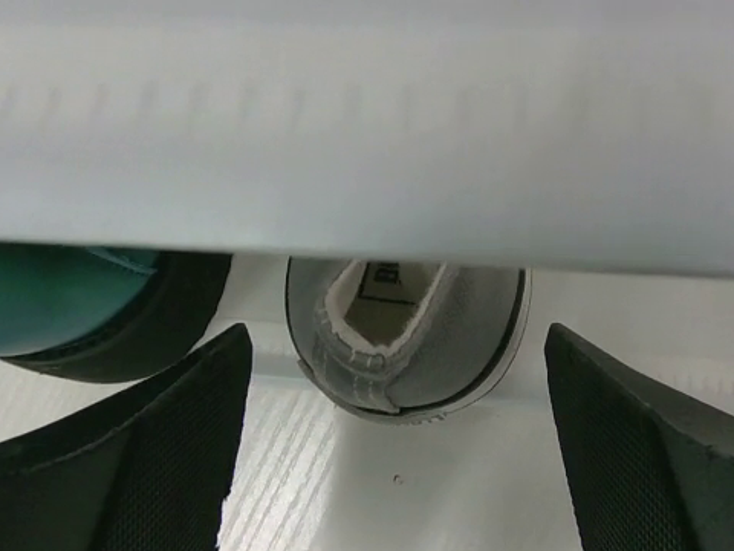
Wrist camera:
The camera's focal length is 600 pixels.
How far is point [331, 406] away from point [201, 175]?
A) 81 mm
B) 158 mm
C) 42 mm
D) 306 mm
B
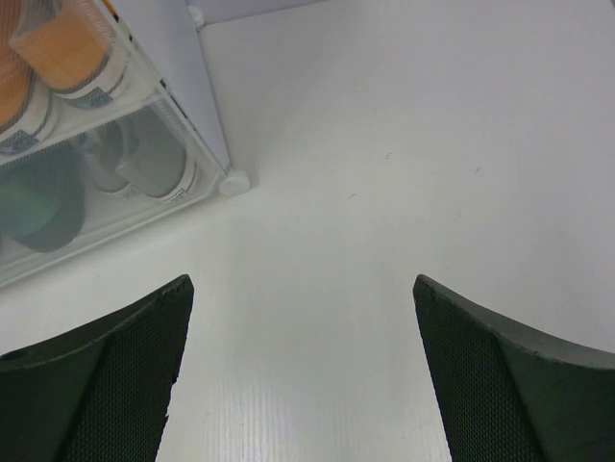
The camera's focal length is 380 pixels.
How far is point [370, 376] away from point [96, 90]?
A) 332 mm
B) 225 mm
A
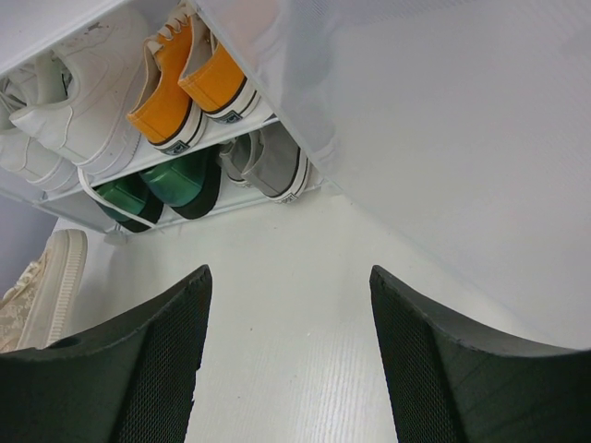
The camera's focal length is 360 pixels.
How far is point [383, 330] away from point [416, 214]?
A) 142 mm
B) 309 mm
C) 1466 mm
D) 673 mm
B
